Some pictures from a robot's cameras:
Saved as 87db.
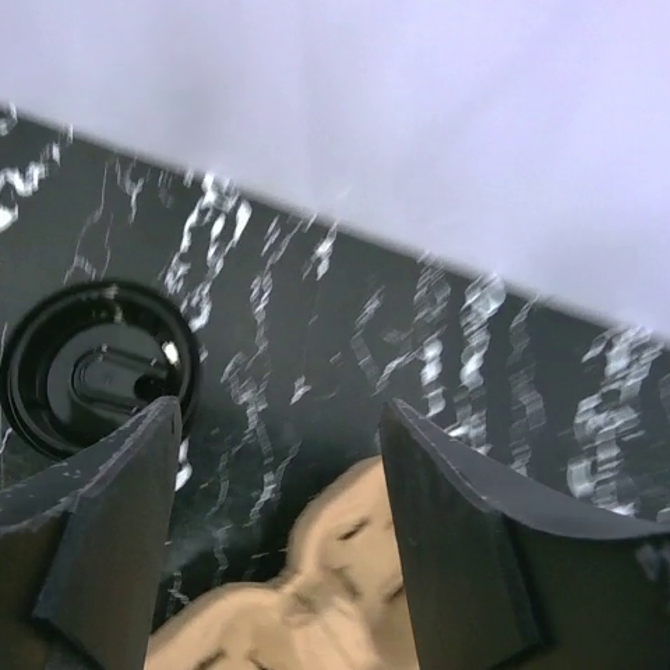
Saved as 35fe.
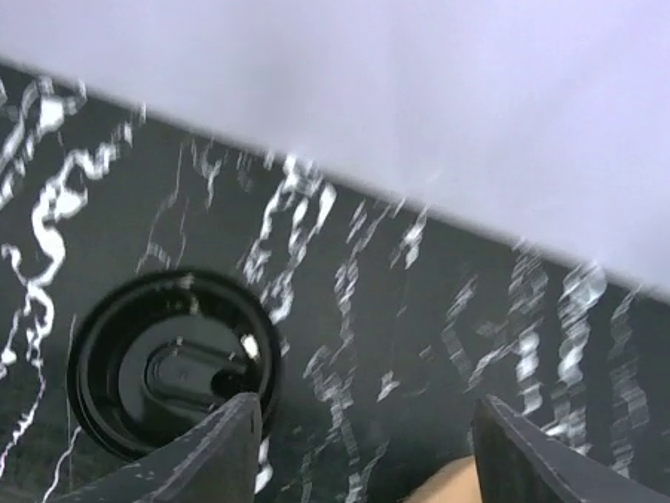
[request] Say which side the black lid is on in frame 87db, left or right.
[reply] left
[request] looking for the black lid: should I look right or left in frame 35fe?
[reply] left
